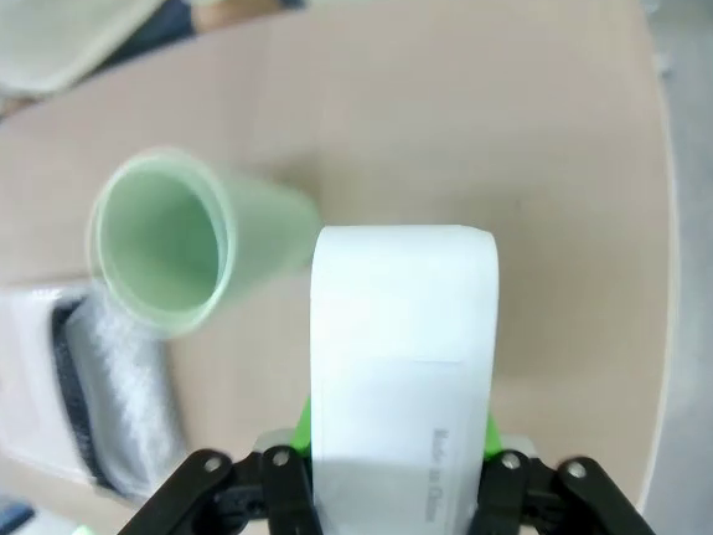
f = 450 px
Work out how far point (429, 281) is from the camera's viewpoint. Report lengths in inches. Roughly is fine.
Looks like 4 inches.
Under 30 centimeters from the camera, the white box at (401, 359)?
yes
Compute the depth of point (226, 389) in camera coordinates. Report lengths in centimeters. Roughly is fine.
Point (226, 389) sits about 33 centimeters away.
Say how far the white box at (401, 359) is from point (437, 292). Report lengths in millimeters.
Close to 18 millimeters.
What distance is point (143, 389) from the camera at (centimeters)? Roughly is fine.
Maybe 32 centimeters.
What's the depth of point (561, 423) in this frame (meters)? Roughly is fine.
Close to 0.29 meters.
